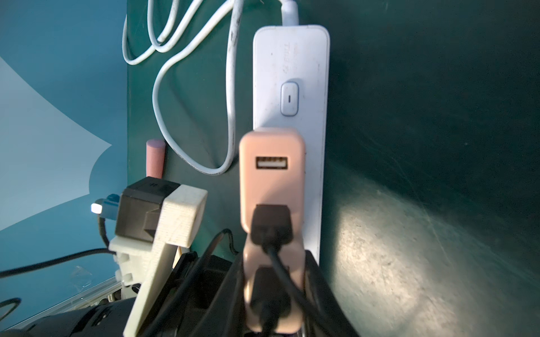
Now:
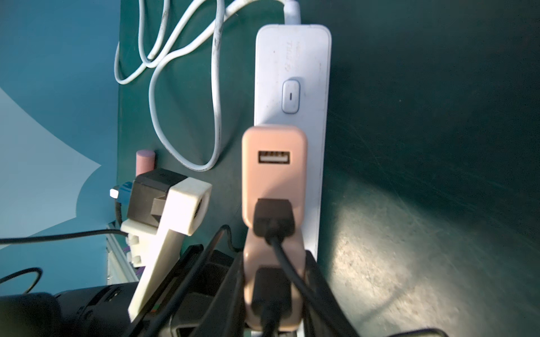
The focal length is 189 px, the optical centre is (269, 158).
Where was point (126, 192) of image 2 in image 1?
moved
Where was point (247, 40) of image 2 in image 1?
hidden
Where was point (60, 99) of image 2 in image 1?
[68, 78]
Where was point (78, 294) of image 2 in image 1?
moved
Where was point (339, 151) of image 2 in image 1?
[376, 187]
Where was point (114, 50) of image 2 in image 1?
[122, 25]
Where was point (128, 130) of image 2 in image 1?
[138, 115]
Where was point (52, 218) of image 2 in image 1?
[66, 195]
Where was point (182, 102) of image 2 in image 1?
[194, 96]
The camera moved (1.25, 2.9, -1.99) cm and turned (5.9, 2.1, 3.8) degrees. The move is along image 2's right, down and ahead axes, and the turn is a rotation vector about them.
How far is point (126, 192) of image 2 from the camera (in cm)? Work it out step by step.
Match in image 1: it moved, so can't triangulate
Depth by eye ≈ 14.0 cm
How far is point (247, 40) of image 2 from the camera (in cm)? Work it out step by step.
Match in image 1: hidden, so can't triangulate
Depth by eye ≈ 17.9 cm
